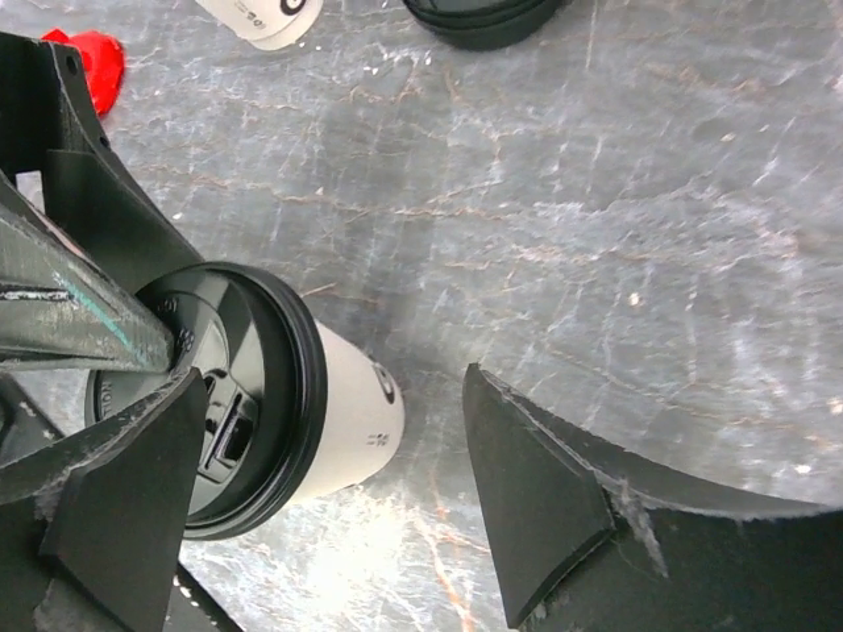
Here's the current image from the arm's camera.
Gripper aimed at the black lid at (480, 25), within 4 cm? no
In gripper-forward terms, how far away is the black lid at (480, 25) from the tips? Looks like 19.1 cm.
